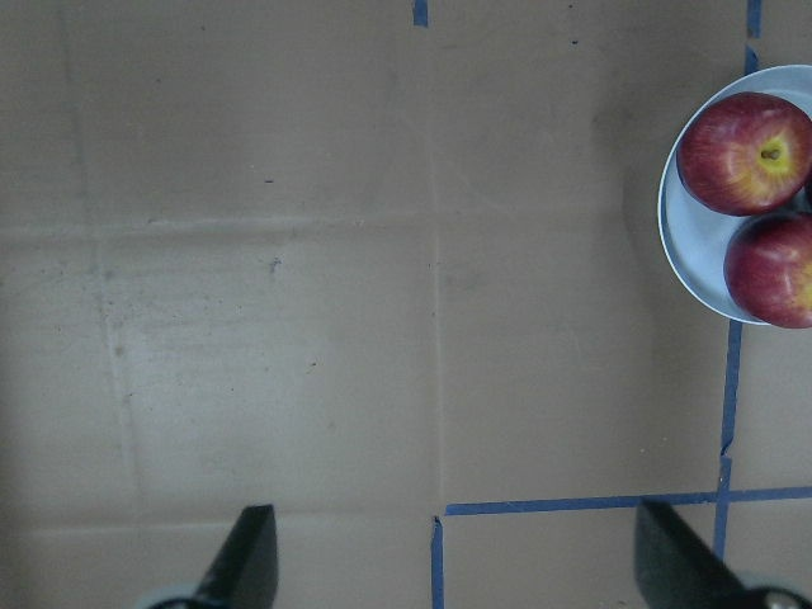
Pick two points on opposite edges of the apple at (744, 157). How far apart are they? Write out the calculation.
True span ≈ 7.7 cm
Edges: (744, 93), (744, 215)
Apparent span = 215 - 93 = 122 px
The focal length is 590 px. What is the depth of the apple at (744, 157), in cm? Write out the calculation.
Depth = focal length × true span / apparent span = 590 × 7.7 / 122 = 37.2 cm
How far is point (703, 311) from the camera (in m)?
0.45
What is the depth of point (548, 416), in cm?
46.8
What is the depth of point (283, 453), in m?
0.47
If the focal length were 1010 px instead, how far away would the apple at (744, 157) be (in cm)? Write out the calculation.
Depth = focal length × true span / apparent span = 1010 × 7.7 / 122 = 63.7 cm
